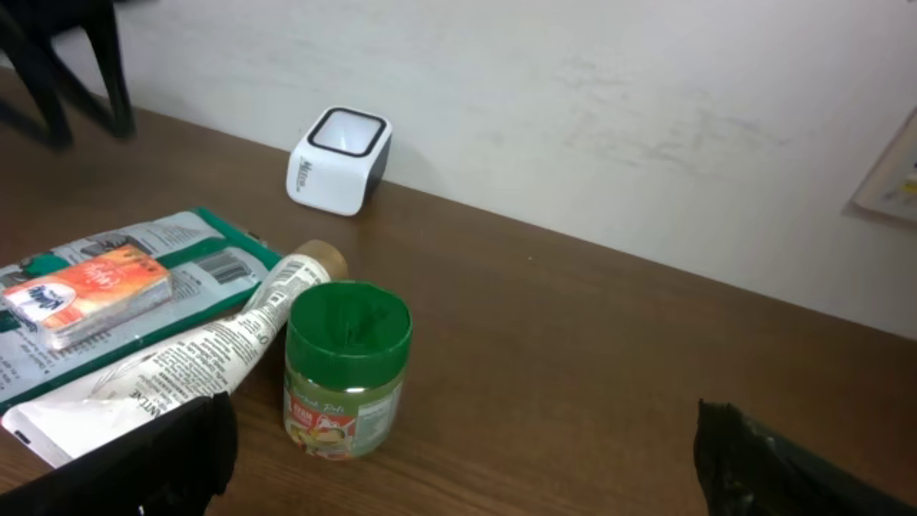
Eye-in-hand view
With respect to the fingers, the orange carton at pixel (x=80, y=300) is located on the left.
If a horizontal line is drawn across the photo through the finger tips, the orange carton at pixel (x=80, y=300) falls above it.
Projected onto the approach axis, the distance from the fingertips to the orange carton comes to 17.0 centimeters.
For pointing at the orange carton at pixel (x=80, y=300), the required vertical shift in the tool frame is down.
